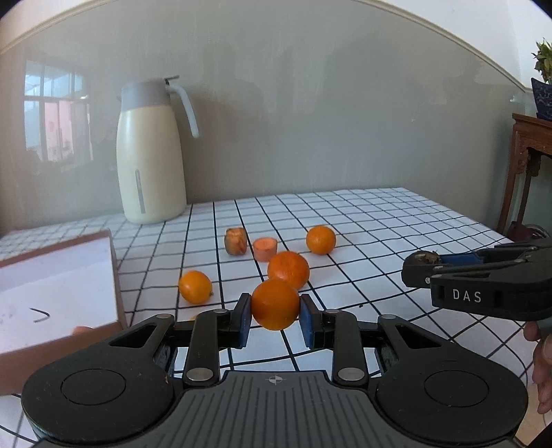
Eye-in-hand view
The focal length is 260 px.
Distance of the cream thermos jug at [150, 152] from the lens (millimetres)? 394 millimeters
The brownish chunk at [236, 240] — depth (millimetres)? 323 millimeters
camera distance: the checked tablecloth at [379, 234] less than point [210, 145]? yes
Which of these is closer to the viewer: point [226, 359] or point [200, 33]? point [226, 359]
Report the depth value at point [448, 193]. I need it in millimetres. 748 millimeters
How far from the camera would you say point [378, 392] is (millimetres)? 52 millimeters
Can you tell how far point [385, 132] is from the camera (millimetres)? 610 millimeters
How far off is point [421, 258] from whoever took this picture (millimetres)? 200 millimeters
